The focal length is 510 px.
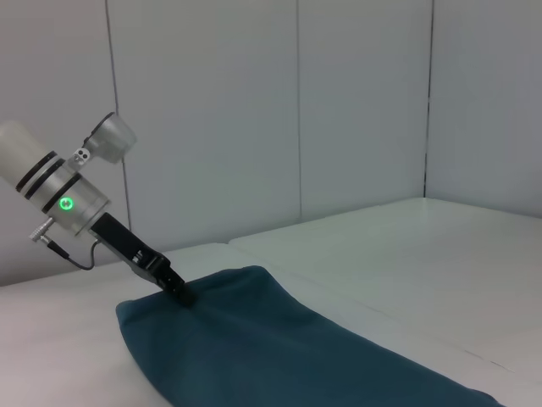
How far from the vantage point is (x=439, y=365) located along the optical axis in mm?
550

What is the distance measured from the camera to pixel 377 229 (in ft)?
3.519

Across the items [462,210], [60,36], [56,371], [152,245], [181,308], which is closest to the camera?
[56,371]

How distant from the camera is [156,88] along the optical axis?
2.944 ft

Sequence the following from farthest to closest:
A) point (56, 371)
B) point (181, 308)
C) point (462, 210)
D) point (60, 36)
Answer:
point (462, 210)
point (60, 36)
point (181, 308)
point (56, 371)

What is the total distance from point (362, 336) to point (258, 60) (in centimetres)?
58.6

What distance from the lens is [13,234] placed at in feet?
2.702

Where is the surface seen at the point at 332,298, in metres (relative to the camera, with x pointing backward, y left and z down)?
(-0.729, -0.080, 0.133)

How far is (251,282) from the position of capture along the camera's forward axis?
725 millimetres

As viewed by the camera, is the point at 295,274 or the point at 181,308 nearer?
the point at 181,308

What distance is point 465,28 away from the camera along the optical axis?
1.121m

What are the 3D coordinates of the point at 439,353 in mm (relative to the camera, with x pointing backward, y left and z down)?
(-576, -182, 165)

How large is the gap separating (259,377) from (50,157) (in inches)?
12.49

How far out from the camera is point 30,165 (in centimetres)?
52.8

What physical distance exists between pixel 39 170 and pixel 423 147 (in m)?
0.970

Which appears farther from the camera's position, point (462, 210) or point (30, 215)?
point (462, 210)

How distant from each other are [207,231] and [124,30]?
0.393 m

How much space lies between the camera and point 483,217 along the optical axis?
1.126 meters

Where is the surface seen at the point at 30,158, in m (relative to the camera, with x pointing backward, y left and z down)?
(-0.529, 0.251, -0.048)

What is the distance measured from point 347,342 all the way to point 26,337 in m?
0.392

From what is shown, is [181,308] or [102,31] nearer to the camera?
[181,308]

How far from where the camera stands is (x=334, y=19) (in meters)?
1.053

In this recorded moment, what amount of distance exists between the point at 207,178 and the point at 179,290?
37.1cm
